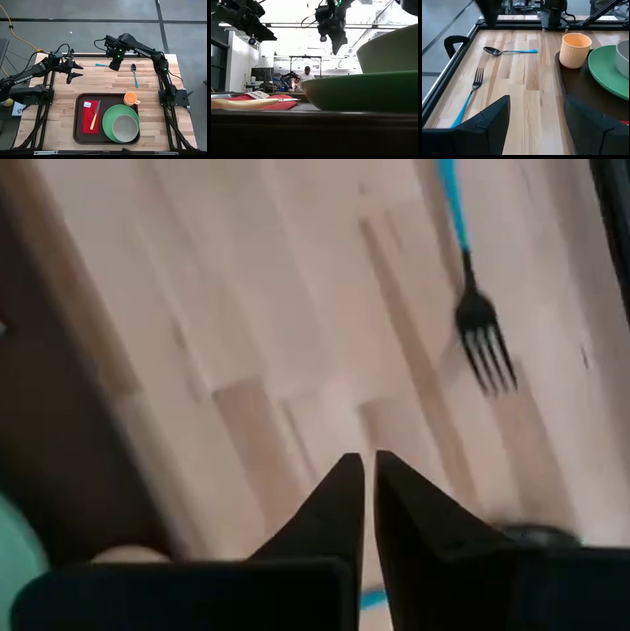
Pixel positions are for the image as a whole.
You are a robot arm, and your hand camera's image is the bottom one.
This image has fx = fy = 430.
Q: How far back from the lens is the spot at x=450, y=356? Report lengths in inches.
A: 10.9
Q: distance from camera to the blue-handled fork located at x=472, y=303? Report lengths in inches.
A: 10.6
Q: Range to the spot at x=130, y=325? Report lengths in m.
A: 0.290
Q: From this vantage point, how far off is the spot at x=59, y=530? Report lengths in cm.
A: 32.1
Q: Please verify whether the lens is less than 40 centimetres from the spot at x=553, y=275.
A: Yes.
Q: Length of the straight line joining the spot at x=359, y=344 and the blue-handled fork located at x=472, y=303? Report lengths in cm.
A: 7.6
